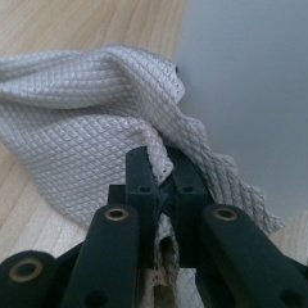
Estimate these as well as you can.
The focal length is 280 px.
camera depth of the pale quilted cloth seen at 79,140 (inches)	3.9
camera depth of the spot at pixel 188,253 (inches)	3.1
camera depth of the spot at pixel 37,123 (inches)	4.4
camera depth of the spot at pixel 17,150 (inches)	4.5
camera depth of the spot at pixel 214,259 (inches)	2.5
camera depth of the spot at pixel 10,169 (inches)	5.6
